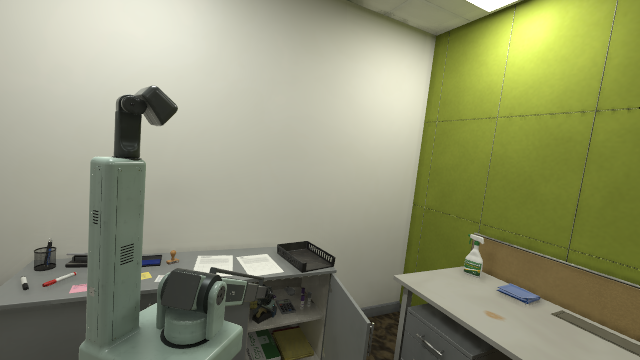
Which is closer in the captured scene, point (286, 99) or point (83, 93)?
point (83, 93)

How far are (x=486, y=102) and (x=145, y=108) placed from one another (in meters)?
2.156

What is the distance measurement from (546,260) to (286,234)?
165.7cm

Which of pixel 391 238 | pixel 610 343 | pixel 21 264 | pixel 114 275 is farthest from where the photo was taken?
pixel 391 238

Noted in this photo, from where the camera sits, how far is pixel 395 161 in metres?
2.485

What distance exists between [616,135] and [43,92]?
2.930 m

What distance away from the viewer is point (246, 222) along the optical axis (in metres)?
1.974

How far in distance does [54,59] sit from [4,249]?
101.3 centimetres

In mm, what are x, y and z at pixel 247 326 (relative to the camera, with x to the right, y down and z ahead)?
(-414, 837, 1596)

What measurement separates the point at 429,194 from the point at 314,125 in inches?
47.29

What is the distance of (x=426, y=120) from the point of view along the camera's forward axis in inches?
100.08

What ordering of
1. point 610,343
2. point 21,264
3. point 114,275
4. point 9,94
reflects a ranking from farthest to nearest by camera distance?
1. point 21,264
2. point 9,94
3. point 610,343
4. point 114,275

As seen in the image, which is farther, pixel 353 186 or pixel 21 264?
pixel 353 186

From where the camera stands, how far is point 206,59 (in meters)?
1.729

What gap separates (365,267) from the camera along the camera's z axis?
2.497 metres

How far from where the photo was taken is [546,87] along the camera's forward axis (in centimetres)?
170.7

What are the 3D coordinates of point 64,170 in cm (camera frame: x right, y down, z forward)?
(-137.7, -5.1, 150.5)

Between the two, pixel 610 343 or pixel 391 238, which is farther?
pixel 391 238

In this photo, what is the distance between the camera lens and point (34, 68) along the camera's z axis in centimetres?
140.2

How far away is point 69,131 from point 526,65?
274.3 cm

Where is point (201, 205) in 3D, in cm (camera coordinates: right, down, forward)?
(-77.6, 16.7, 182.9)

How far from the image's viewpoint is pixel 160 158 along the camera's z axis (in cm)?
169.3

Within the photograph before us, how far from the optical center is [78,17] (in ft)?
4.750
